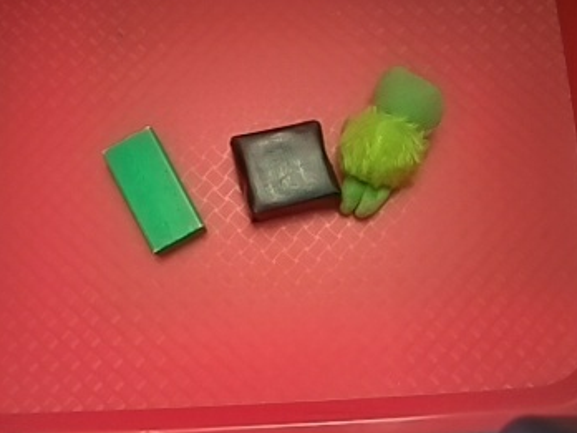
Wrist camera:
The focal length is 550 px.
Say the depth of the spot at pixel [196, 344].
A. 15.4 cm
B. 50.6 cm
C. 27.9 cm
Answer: C. 27.9 cm
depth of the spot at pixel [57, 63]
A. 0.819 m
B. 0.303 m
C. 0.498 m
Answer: B. 0.303 m
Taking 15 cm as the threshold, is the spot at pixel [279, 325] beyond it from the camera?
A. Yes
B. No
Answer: A. Yes
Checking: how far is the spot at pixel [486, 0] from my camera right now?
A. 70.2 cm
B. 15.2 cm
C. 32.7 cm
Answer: C. 32.7 cm
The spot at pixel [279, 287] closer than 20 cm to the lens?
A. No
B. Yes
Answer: A. No
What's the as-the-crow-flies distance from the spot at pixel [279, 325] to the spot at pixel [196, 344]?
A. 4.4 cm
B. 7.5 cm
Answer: A. 4.4 cm
